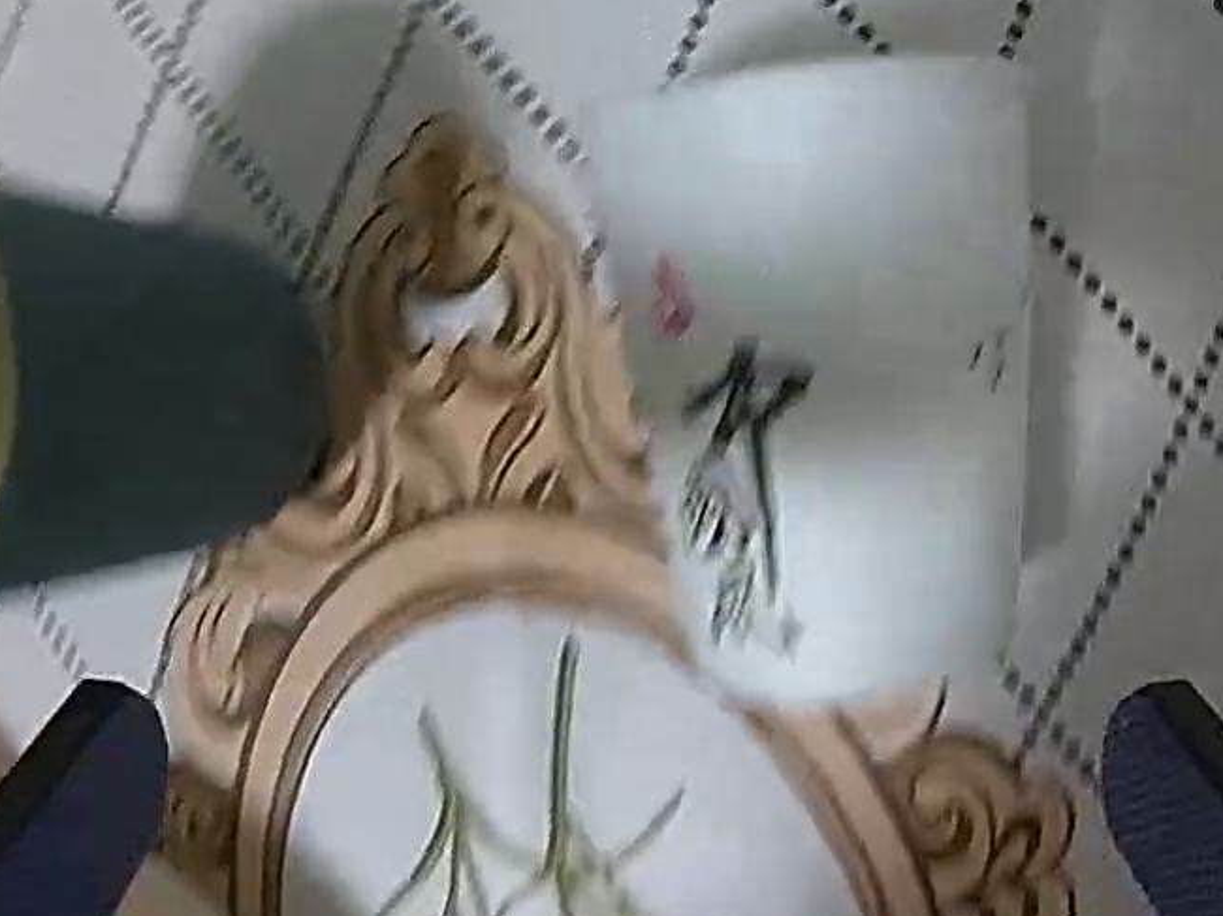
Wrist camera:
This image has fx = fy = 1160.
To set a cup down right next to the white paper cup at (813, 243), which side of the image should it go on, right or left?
Right.
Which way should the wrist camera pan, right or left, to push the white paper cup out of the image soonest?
Left.
